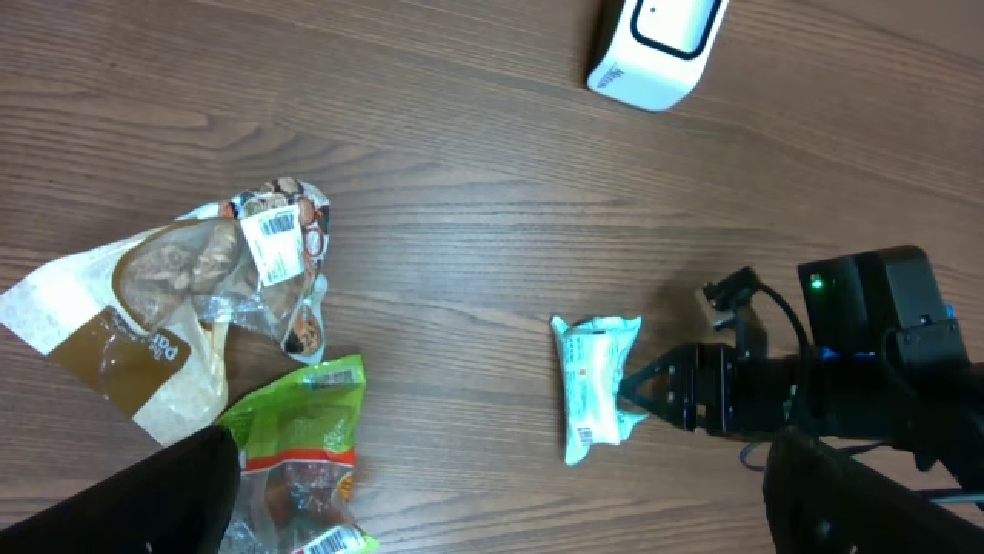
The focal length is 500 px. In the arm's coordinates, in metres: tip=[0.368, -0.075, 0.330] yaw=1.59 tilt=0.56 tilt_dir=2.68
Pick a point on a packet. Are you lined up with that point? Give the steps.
Packet: at (595, 340)
Spot straight below the gripper: (380, 331)
Offset right in the image ≈ 0.189 m
Offset up in the image ≈ -0.010 m
Image right, in the arm's axes = (cos(yaw), sin(yaw)) = (cos(1.59), sin(1.59)) = (-0.019, 1.000)
Image up, in the arm's axes = (-sin(yaw), cos(yaw)) = (-1.000, -0.019)
Move = offset right * image right + offset up * image up = 0.189 * (-0.019, 1.000) + (-0.010) * (-1.000, -0.019) = (0.006, 0.189) m
Target = tip + move = (0.368, -0.075) + (0.006, 0.189) = (0.374, 0.114) m
Length of the move = sqrt(0.006^2 + 0.189^2) = 0.189 m
Lined up (within 0.02 m)? 0.189 >= 0.02, so no
